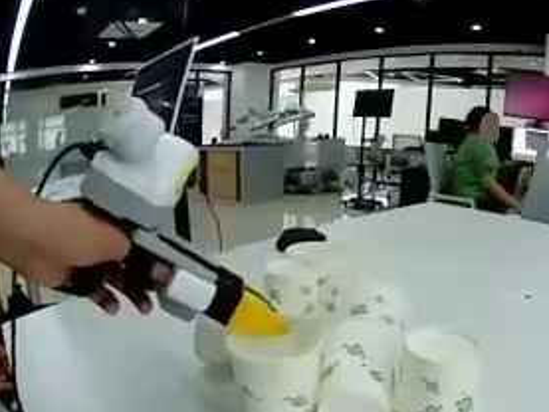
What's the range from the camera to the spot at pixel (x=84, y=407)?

In camera coordinates, the spot at pixel (x=84, y=407) has a depth of 335 mm.

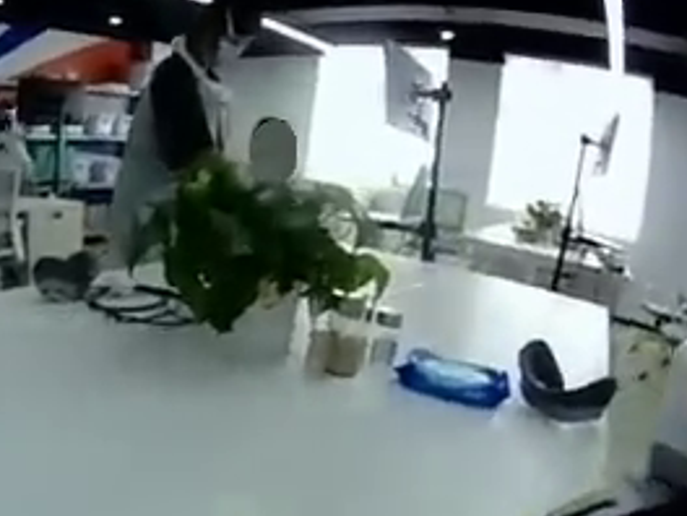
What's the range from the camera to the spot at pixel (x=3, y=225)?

In camera coordinates, the spot at pixel (x=3, y=225) has a depth of 2660 mm.

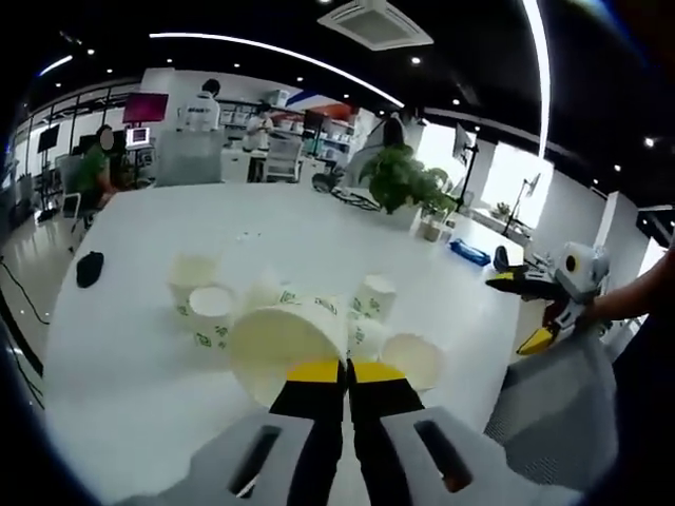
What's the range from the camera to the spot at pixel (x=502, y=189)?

In camera coordinates, the spot at pixel (x=502, y=189) has a depth of 4280 mm.

